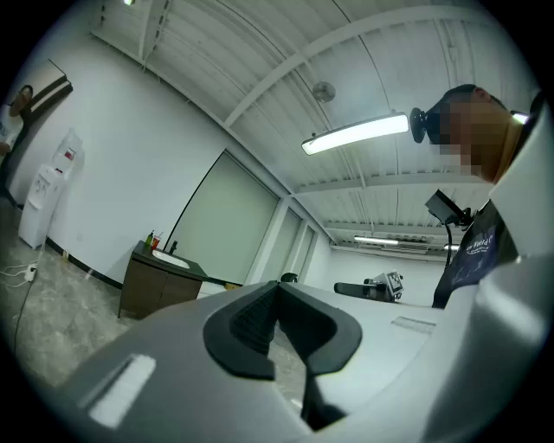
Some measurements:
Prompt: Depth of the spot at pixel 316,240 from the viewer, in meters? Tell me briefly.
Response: The camera is separated from the spot at pixel 316,240 by 3.96 m.

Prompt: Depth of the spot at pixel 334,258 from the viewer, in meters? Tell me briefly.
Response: The camera is separated from the spot at pixel 334,258 by 4.70 m.

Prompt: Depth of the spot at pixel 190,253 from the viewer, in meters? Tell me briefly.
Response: The camera is separated from the spot at pixel 190,253 by 1.68 m.

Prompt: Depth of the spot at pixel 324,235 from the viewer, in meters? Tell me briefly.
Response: The camera is separated from the spot at pixel 324,235 by 4.33 m.

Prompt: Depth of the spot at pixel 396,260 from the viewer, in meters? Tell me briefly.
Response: The camera is separated from the spot at pixel 396,260 by 3.33 m.

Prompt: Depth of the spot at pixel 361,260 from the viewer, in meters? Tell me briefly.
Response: The camera is separated from the spot at pixel 361,260 by 4.06 m.

